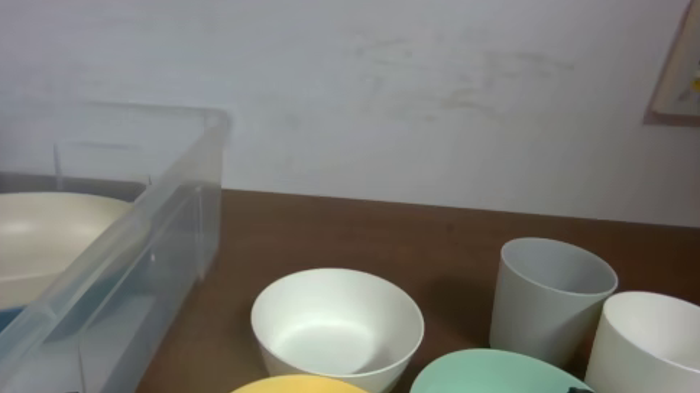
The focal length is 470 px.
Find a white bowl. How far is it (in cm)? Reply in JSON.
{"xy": [337, 321], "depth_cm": 38.0}
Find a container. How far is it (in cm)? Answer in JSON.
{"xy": [127, 152], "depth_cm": 46.1}
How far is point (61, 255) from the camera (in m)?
0.43
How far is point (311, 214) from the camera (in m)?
0.58
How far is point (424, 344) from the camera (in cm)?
37.6
